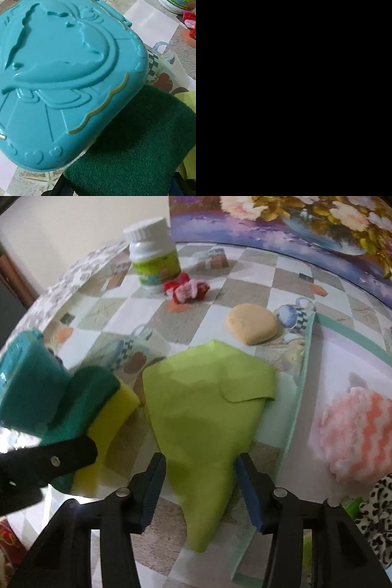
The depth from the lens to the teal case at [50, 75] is 6.2 cm.
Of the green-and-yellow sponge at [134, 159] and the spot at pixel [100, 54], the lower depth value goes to the spot at pixel [100, 54].
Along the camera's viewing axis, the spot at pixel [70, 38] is 6.8 cm out.
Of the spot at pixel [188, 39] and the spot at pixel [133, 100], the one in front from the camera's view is the spot at pixel [133, 100].
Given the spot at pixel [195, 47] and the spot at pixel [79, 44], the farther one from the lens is the spot at pixel [195, 47].
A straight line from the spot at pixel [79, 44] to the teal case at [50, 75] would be 1.7 cm long.
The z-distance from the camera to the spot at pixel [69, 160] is 6.1 cm.
